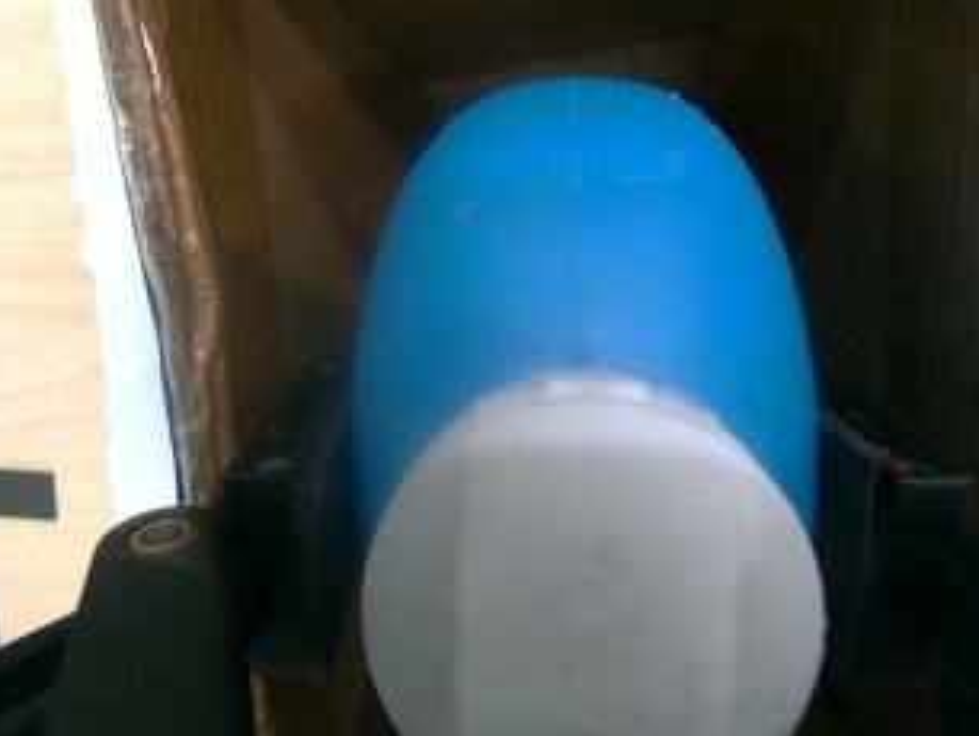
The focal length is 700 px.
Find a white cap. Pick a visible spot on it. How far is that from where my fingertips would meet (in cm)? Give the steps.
Where the fingertips would meet: pixel (551, 402), depth ≈ 11.4 cm
White cap: pixel (593, 603), depth ≈ 5.8 cm
Forward = object depth − fingertip depth = 5.8 − 11.4 = -5.6 cm
Right of the fingertips ≈ -0.1 cm
Down from the fingertips ≈ 1.3 cm
Straight-line distance = √(forward² + right² + down²) = √((-5.6)² + (-0.1)² + 1.3²) = 5.7 cm
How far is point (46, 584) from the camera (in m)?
0.301
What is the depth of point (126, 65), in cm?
7.8
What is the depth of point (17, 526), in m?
0.299
